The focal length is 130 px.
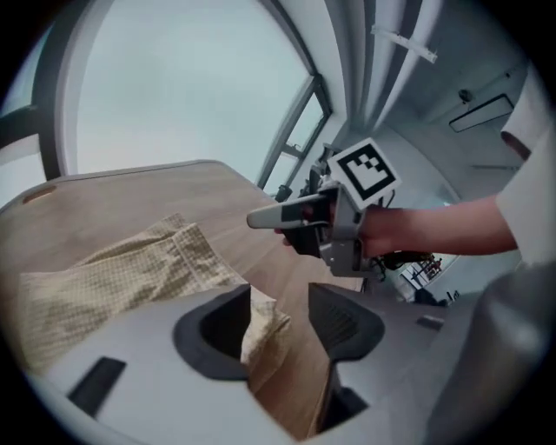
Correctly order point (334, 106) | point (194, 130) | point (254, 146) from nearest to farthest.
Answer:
point (194, 130)
point (254, 146)
point (334, 106)

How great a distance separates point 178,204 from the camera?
0.259 metres

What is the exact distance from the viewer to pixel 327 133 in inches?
71.77

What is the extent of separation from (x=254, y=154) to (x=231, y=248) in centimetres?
122.3

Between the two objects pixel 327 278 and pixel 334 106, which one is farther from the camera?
pixel 334 106

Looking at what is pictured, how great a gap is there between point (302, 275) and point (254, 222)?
0.184 metres

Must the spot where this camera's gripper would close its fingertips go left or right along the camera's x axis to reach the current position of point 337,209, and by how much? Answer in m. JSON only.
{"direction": "right", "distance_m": 0.053}

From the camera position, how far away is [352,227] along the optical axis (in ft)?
0.418

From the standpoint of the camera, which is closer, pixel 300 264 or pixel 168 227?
pixel 168 227

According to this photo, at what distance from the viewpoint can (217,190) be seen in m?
0.379

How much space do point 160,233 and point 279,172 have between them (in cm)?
186.3

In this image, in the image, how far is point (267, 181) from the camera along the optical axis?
1.630m

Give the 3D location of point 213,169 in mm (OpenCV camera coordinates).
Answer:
(-266, -213, 477)

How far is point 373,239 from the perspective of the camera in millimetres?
149

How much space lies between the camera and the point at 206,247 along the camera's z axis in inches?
7.99

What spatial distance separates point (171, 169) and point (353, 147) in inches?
19.42

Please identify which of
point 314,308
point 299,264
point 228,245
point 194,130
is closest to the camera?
point 314,308

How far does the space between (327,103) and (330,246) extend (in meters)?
2.178

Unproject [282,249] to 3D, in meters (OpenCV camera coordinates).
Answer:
(0.010, 0.070, 0.318)

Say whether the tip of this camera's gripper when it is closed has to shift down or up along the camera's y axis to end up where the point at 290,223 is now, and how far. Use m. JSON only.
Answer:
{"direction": "up", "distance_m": 0.051}

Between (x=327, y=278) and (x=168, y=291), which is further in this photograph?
(x=327, y=278)

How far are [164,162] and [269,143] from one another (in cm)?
103.1

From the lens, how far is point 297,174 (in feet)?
7.276

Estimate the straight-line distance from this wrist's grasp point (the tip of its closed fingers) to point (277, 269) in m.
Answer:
0.159

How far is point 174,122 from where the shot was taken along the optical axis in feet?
1.576

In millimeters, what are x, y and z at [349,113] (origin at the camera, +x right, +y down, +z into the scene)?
(1077, -1651, 1509)

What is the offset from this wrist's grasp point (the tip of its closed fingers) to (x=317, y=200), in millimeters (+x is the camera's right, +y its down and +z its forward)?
(36, -77, 34)
